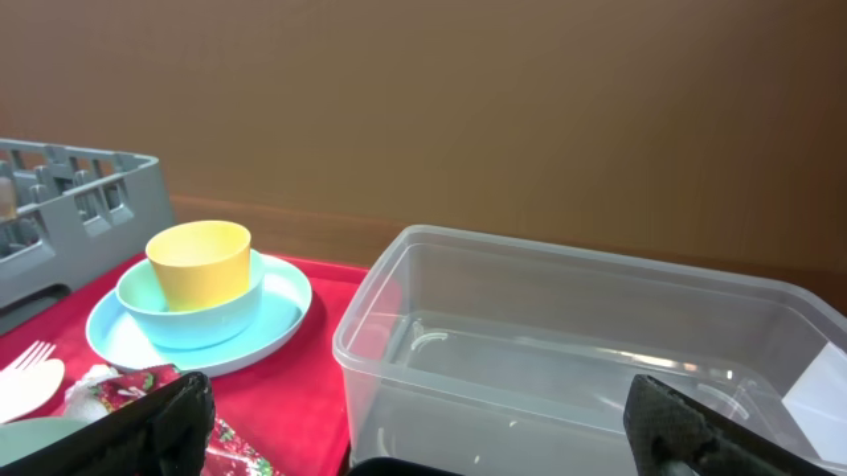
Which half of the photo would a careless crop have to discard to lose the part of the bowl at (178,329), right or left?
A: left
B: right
A
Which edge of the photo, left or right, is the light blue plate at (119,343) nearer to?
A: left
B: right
A
